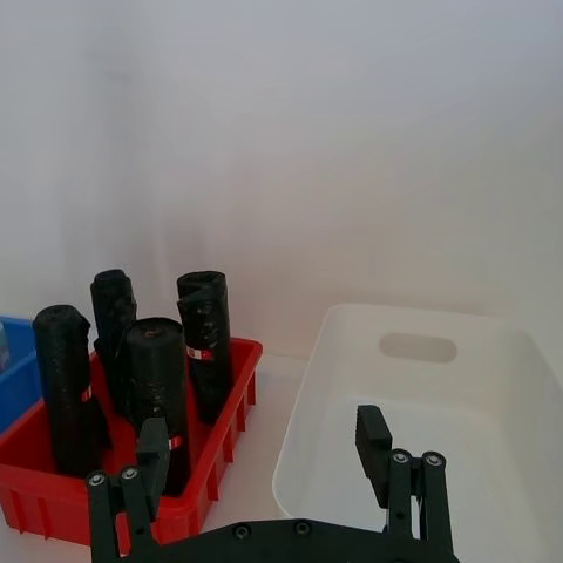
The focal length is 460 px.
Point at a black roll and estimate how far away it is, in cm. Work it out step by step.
Location: (77, 421)
Edge pixels: (44, 395), (89, 387)
Apparent size = sqrt((89 - 44)^2 + (395 - 387)^2) = 46 px
Physical size ≈ 3.6 cm
Depth = focal length * physical size / apparent size = 460 * 3.6 / 46 = 36.0 cm
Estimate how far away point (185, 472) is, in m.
0.38
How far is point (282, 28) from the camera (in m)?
0.48
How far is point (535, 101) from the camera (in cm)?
43.6
